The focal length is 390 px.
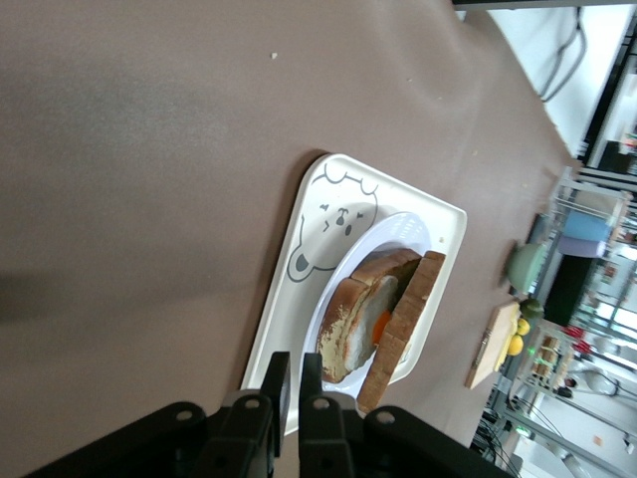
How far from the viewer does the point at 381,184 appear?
1.245 ft

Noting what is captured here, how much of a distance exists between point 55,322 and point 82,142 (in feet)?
0.295

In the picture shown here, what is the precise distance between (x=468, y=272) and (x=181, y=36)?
0.647 m

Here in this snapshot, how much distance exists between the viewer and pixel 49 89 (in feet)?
0.527

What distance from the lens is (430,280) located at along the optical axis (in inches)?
12.96

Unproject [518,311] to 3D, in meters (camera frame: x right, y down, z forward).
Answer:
(0.613, 0.212, 1.197)

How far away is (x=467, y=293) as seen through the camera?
0.758m

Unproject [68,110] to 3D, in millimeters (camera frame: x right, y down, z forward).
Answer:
(-111, -59, 168)

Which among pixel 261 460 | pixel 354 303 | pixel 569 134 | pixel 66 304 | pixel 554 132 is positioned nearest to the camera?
pixel 261 460

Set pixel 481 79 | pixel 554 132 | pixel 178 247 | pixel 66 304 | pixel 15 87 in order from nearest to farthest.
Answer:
pixel 15 87
pixel 66 304
pixel 178 247
pixel 481 79
pixel 554 132

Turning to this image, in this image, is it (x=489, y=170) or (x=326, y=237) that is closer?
(x=326, y=237)

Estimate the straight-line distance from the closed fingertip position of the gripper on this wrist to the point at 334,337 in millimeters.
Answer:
146

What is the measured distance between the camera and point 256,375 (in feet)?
1.049

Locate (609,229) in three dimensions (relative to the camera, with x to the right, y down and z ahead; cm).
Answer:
(81.5, -3.9, 108.1)

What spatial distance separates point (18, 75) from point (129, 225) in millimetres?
80

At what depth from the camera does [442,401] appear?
88.4 centimetres

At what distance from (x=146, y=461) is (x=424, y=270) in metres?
0.279

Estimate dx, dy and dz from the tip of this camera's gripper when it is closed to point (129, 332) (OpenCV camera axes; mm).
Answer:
(-102, -10, 60)

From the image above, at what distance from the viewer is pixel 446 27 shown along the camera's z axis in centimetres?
38.4

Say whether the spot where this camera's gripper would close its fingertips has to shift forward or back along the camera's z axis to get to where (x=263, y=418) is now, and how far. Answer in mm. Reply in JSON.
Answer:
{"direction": "back", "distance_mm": 53}

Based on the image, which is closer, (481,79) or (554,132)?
(481,79)

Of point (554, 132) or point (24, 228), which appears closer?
point (24, 228)

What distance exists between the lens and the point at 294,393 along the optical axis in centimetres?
33.8

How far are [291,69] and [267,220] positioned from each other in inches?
4.10

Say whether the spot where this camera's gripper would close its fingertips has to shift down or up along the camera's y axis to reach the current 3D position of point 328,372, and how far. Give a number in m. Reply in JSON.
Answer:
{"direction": "down", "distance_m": 0.047}

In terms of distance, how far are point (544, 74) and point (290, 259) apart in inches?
25.84

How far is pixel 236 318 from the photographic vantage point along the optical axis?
11.36 inches
